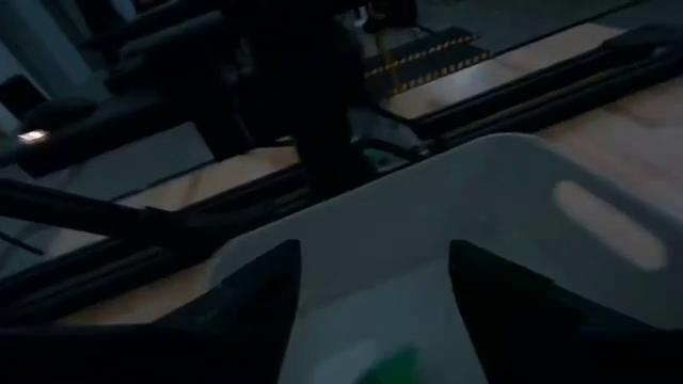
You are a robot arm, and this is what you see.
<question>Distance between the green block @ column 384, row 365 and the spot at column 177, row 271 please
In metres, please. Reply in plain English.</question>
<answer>The green block @ column 384, row 365 and the spot at column 177, row 271 are 0.222 m apart.</answer>
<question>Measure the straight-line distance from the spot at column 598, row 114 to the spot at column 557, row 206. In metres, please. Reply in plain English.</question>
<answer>Straight-line distance, the spot at column 598, row 114 to the spot at column 557, row 206: 0.193 m.</answer>
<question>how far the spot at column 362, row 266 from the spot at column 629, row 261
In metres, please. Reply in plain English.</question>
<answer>The distance from the spot at column 362, row 266 to the spot at column 629, row 261 is 0.139 m.</answer>
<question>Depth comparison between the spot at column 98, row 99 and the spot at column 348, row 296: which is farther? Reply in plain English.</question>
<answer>Measured from the camera, the farther of the spot at column 98, row 99 and the spot at column 348, row 296 is the spot at column 98, row 99.</answer>
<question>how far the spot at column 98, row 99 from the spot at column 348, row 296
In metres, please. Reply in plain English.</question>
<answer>The spot at column 348, row 296 lies at a distance from the spot at column 98, row 99 of about 0.668 m.</answer>
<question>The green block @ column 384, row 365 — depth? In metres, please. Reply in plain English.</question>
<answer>In this image, the depth of the green block @ column 384, row 365 is roughly 0.181 m.</answer>
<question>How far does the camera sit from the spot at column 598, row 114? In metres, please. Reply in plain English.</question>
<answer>The distance between the lens and the spot at column 598, row 114 is 0.320 m.</answer>
